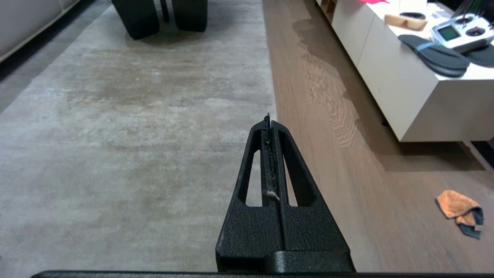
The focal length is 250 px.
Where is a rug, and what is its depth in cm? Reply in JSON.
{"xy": [126, 124], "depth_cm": 121.6}
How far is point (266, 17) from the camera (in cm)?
211.2
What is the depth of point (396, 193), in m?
0.970
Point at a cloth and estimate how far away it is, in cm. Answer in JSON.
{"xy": [460, 209], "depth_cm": 89.6}
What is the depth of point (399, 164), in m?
1.067
